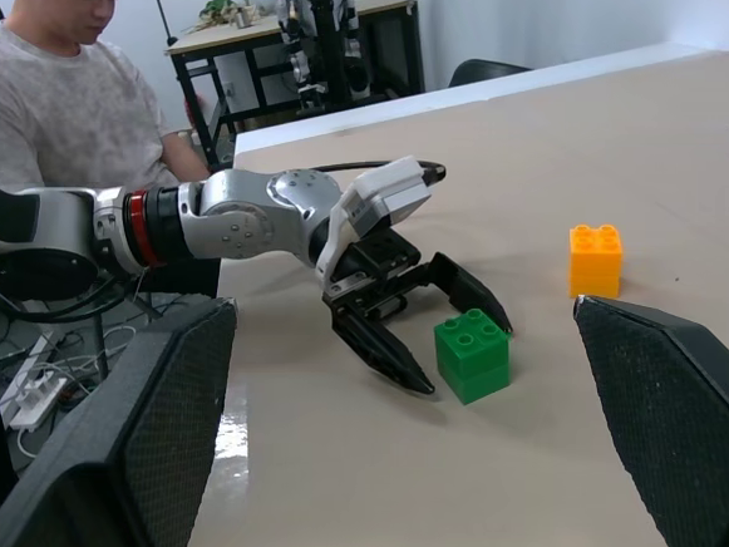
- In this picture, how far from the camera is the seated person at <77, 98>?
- 94.4 cm.
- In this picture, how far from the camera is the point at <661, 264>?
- 35.3 cm.
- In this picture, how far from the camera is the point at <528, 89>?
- 76.6 cm.
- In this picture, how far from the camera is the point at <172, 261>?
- 36.7 cm.
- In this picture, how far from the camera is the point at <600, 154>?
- 52.7 cm.
